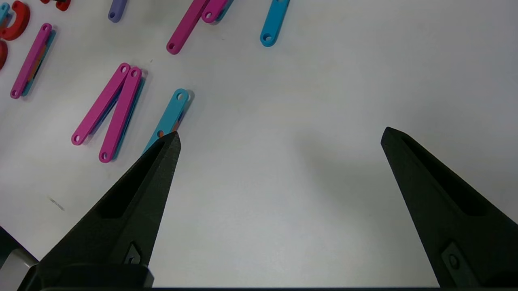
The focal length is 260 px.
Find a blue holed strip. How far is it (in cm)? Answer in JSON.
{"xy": [53, 32], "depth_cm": 42.3}
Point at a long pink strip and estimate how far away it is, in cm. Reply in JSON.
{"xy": [99, 107], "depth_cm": 34.9}
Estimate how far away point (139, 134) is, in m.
0.334
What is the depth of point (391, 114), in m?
0.252
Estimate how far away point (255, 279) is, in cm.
25.8
